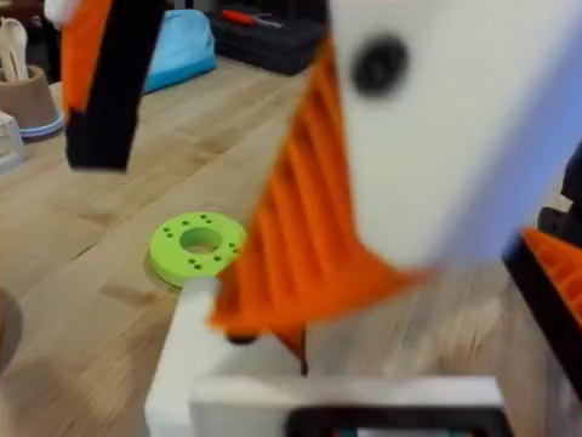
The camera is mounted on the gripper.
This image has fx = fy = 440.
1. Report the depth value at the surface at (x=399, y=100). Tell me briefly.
I'd estimate 7 cm.
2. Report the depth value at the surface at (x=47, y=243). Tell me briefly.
I'd estimate 40 cm.
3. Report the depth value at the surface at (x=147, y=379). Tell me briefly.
I'd estimate 31 cm.
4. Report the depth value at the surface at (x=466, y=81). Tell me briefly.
I'd estimate 6 cm.
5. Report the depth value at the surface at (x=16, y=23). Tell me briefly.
I'd estimate 52 cm.
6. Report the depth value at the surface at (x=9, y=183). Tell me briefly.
I'd estimate 46 cm.
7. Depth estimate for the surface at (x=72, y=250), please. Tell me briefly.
Close to 40 cm.
